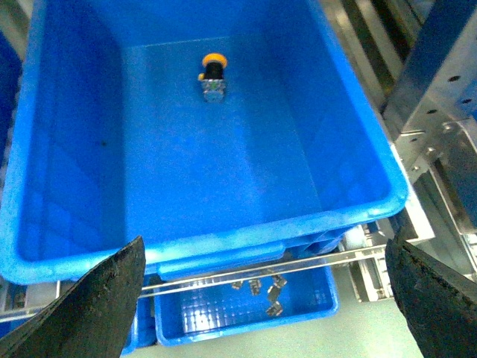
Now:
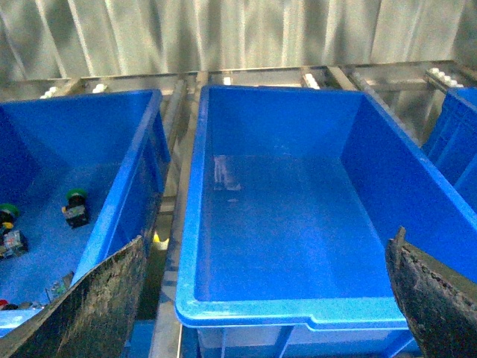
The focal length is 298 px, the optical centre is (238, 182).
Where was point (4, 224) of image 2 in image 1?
out of view
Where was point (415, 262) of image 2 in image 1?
on the gripper
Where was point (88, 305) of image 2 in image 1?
on the gripper
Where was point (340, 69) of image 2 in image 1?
out of view
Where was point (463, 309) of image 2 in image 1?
on the gripper
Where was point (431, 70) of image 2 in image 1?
out of view
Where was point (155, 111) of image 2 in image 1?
out of view
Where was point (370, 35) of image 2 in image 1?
out of view
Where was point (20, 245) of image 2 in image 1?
out of view
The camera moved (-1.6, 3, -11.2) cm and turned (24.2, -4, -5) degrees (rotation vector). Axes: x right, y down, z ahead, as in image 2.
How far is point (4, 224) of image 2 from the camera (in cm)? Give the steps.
Same point in image 1: out of view, so can't triangulate
Depth by eye ~ 52.8 cm
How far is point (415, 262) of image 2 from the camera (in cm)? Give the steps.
Same point in image 1: it moves with the camera, so can't triangulate
Depth by eye ~ 8.4 cm
